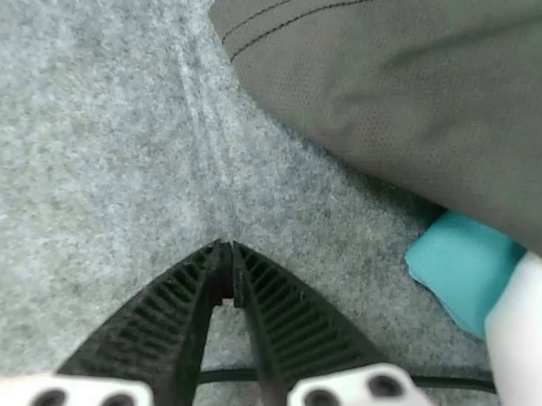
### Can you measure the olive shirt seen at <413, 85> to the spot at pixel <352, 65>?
~2.3 centimetres

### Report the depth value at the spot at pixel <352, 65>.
~15.0 centimetres

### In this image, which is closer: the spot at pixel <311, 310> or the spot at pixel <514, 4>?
The spot at pixel <311, 310>

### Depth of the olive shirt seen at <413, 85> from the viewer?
~15.2 centimetres

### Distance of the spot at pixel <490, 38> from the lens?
~15.6 centimetres

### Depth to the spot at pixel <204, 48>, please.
~15.3 centimetres

